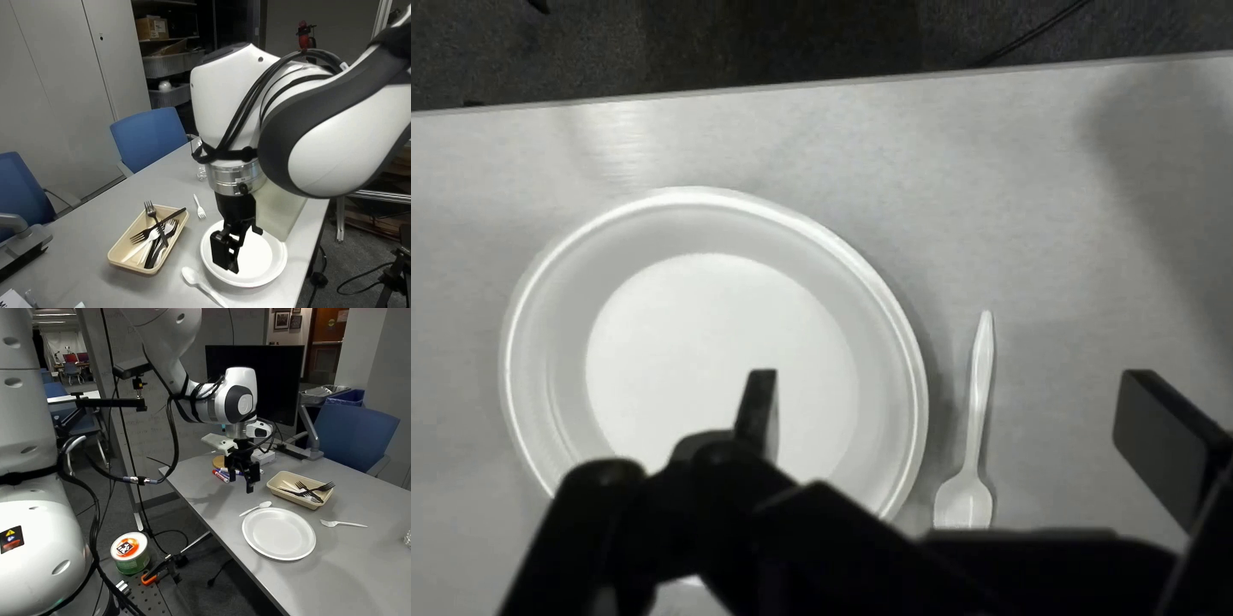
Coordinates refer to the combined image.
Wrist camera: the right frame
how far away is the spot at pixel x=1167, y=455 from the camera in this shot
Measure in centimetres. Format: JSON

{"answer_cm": 13.6}

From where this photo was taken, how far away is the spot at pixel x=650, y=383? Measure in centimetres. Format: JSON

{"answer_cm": 34.5}

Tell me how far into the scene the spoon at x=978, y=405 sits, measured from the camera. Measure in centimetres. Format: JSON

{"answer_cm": 32.4}

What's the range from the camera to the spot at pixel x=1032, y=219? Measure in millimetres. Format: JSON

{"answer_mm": 300}

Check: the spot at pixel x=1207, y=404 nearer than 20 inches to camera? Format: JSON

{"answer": true}

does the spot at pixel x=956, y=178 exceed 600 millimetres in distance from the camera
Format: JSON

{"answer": false}

